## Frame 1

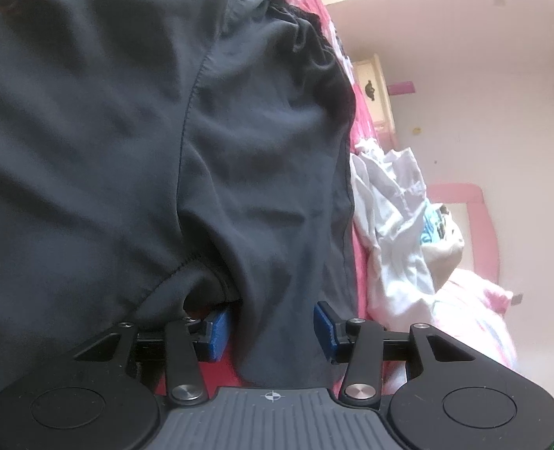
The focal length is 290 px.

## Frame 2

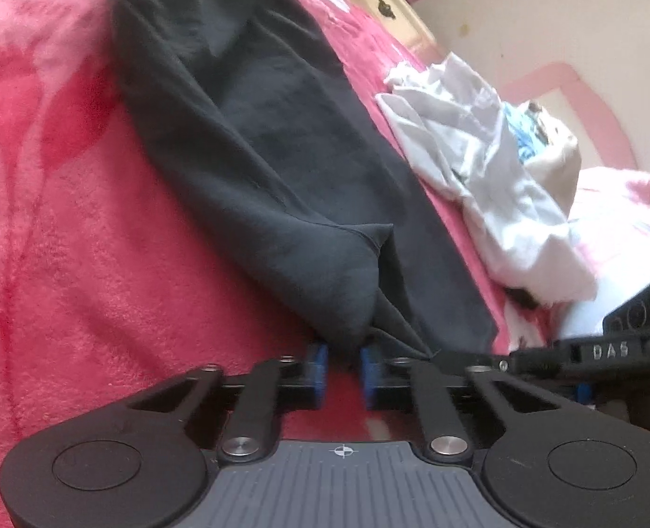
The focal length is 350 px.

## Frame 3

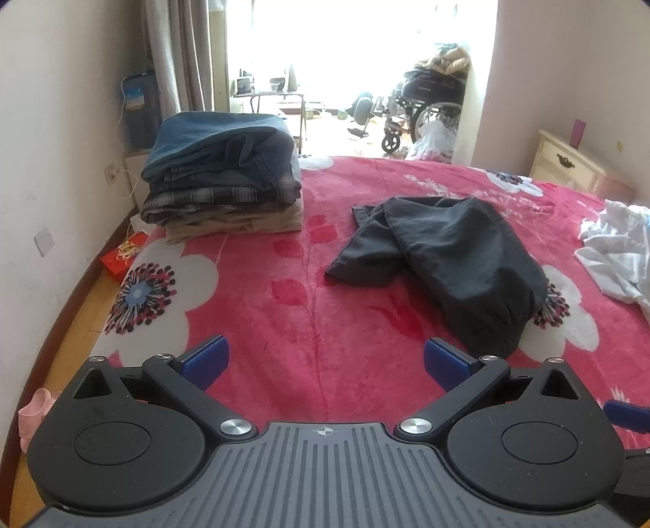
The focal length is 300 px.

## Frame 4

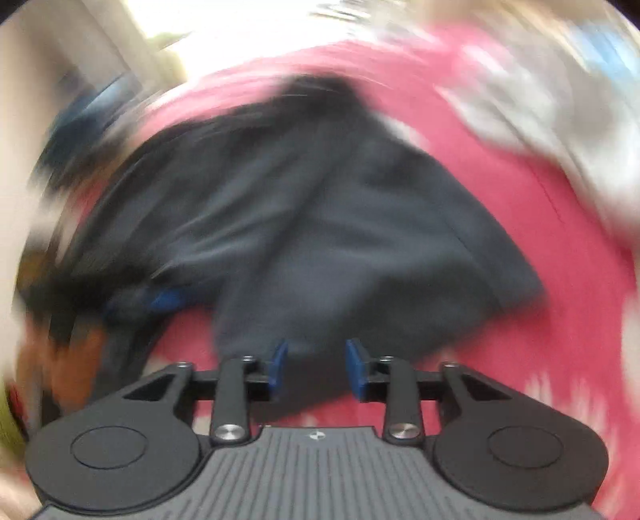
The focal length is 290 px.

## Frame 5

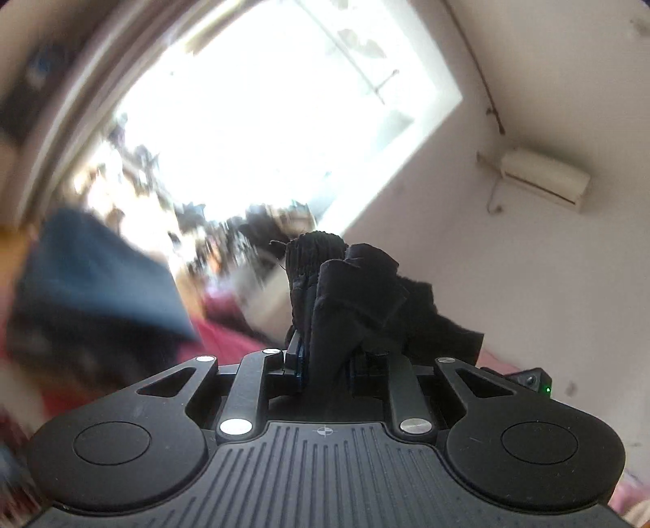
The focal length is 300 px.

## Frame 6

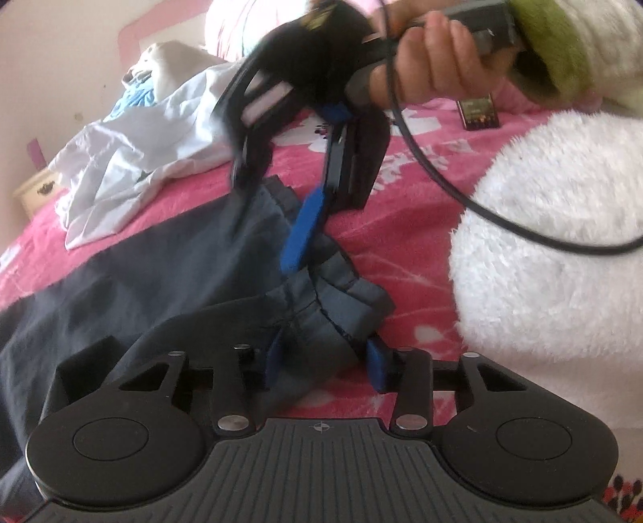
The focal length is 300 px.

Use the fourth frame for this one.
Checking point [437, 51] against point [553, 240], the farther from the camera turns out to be point [437, 51].
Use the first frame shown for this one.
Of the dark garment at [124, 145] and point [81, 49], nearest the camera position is point [81, 49].
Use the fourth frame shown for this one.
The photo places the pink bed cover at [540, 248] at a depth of 23.0 cm.
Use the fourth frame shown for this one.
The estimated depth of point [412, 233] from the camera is 25.5 cm.
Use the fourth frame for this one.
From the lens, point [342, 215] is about 27.6 cm away.
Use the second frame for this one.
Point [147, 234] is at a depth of 13.2 cm.
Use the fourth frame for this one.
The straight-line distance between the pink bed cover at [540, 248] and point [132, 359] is 42.7 cm.
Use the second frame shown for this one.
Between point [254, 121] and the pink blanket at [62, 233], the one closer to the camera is the pink blanket at [62, 233].
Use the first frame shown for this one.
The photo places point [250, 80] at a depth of 17.7 cm.
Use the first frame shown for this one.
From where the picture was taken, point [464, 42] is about 129.2 cm away.
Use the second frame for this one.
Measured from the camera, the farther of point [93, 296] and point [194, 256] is point [194, 256].
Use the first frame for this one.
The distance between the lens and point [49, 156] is 6.9 cm.
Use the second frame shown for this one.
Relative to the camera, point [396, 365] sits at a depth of 10.3 cm.
